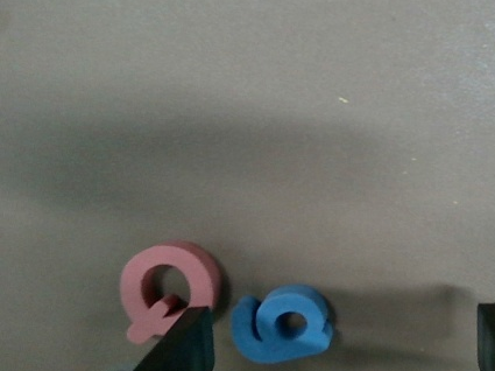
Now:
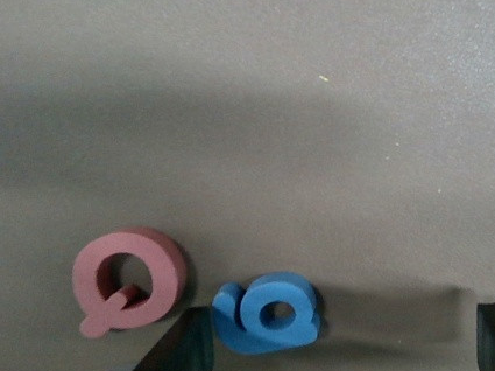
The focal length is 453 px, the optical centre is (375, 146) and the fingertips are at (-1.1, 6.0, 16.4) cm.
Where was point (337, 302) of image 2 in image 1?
[350, 313]
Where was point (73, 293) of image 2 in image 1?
[121, 302]
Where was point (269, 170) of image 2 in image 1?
[295, 187]
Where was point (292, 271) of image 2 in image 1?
[310, 282]
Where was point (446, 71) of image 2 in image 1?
[458, 89]
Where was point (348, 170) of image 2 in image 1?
[368, 185]
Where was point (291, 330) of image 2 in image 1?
[304, 340]
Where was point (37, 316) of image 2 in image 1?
[90, 323]
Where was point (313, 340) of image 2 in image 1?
[325, 349]
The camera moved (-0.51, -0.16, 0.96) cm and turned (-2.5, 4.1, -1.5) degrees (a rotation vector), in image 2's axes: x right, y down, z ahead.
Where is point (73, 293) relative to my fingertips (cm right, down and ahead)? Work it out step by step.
Match in image 1: (121, 302)
Lens distortion: small
With the camera's turn undone = (121, 302) rotated by (2.5, -4.1, 1.5) degrees = (77, 279)
Parallax in y = 279 - 293 = -14 px
Pixels from centre = 279 - 146 = 133 px
Depth = (focal length × move down - pixels from centre × move ahead) / parallax = (453 × (-0.16) - 133 × 0.96) / (-14) = (-72.48 - 127.68) / (-14) = -200.16 / (-14) = 14.3 cm
Right of the camera ≈ -9.7 cm
Down from the camera ≈ 4.7 cm
From the fingertips = (right, down, depth) - fingertips = (-9.7, 4.7, 14.3) - (-1.1, 6.0, 16.4) = (-8.6, -1.3, -2.1) cm
Is that point where the fingertips would close? no
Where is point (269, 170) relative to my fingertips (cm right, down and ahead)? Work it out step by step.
Match in image 1: (295, 187)
Lens distortion: small
With the camera's turn undone = (295, 187) rotated by (2.5, -4.1, 1.5) degrees = (261, 165)
Parallax in x = 261 - 269 = -8 px, too small to triangulate
Depth by eye ≈ 14.8 cm
Right of the camera = (x - centre x) × depth / focal length = (269 - 375) × 14.8 / 453 = -3.5 cm
Down from the camera = (y - centre y) × depth / focal length = (170 - 146) × 14.8 / 453 = 0.8 cm
From the fingertips = (right, down, depth) - fingertips = (-3.5, 0.8, 14.8) - (-1.1, 6.0, 16.4) = (-2.4, -5.2, -1.6) cm
Is that point where the fingertips would close? no
